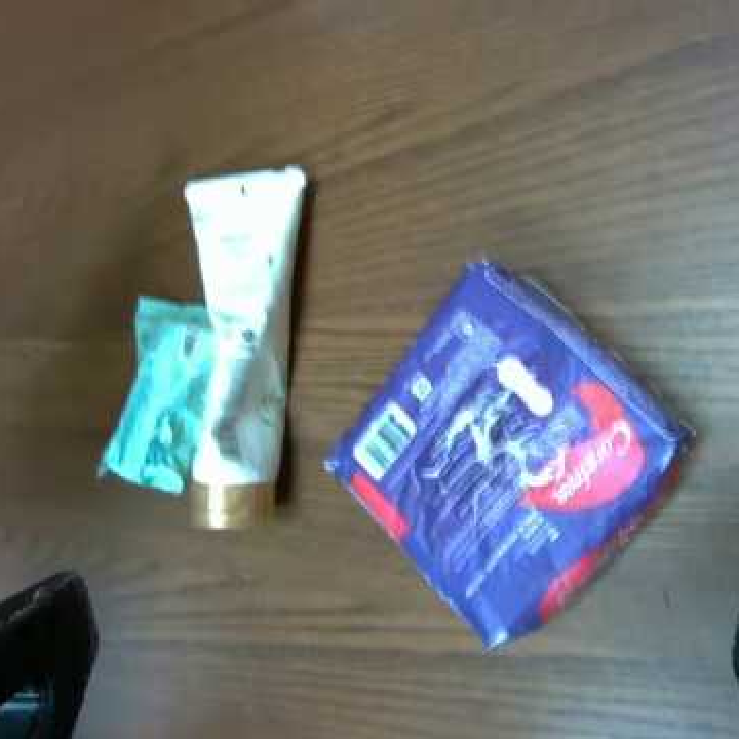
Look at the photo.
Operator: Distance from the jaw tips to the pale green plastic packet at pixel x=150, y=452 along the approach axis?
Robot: 277 mm
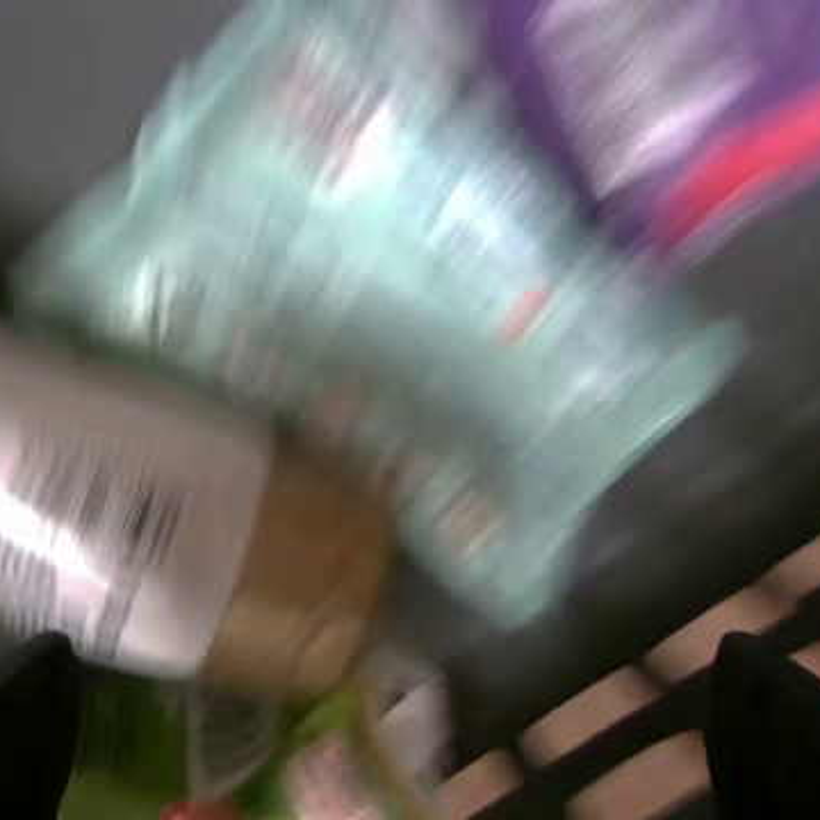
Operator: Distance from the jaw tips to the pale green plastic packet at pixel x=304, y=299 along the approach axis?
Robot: 82 mm
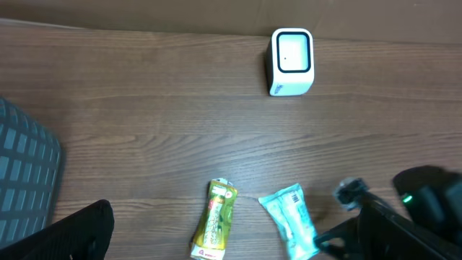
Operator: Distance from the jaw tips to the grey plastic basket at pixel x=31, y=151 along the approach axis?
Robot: 210 mm
